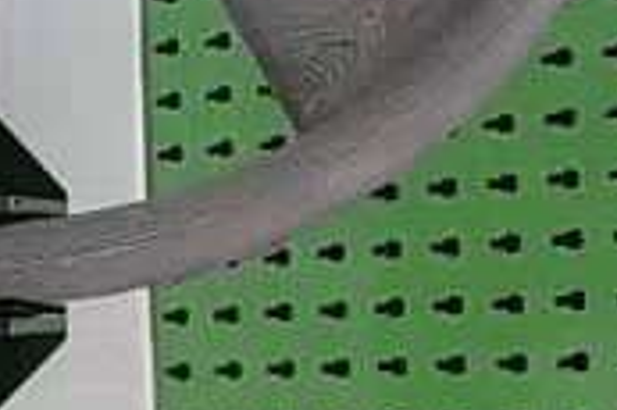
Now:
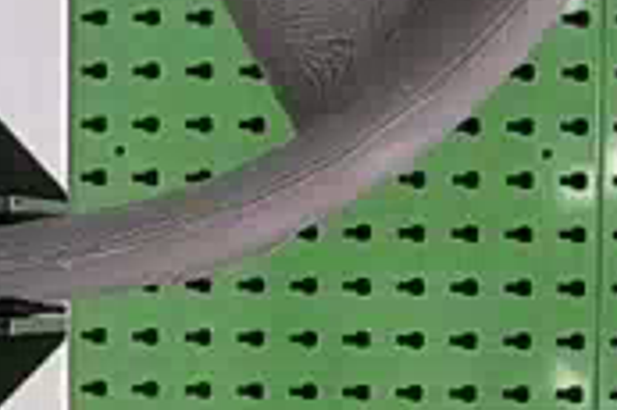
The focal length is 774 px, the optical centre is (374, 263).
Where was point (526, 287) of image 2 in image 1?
out of view
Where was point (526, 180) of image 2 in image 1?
out of view
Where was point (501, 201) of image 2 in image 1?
[609, 261]
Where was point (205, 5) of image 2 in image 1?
hidden
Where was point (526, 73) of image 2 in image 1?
out of view
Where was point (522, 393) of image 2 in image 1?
out of view
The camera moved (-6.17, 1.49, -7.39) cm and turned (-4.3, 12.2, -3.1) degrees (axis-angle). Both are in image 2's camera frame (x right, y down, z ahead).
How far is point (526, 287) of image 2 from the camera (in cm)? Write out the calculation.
Same point in image 1: out of view, so can't triangulate
Estimated depth ~ 72.8 cm
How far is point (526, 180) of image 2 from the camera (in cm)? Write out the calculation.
Same point in image 1: out of view, so can't triangulate
Estimated depth ~ 72.4 cm
